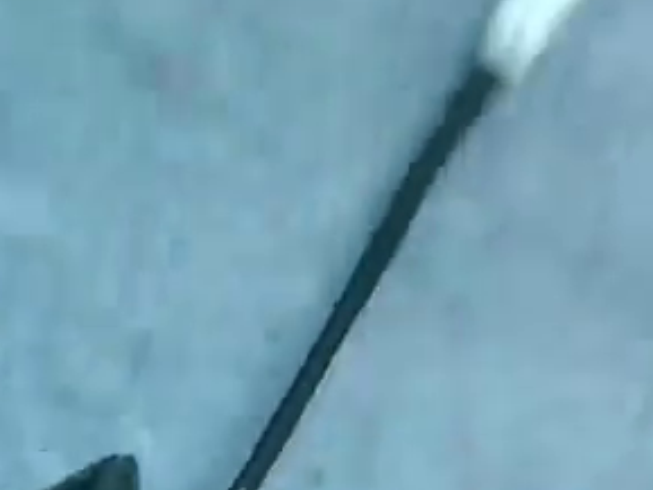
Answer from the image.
[INFO] range the point at x=132, y=450 to the point at x=109, y=202 (centimeters): 4.9
[INFO] depth reading for the point at x=500, y=66 (centimeters): 18.7
[INFO] distance from the point at x=500, y=66 to the point at x=627, y=396 (centimeters): 6.6
[INFO] depth at the point at x=109, y=202 (centimeters): 19.0
[INFO] real distance the point at x=360, y=21 to the point at x=572, y=330 (centimeters): 6.9
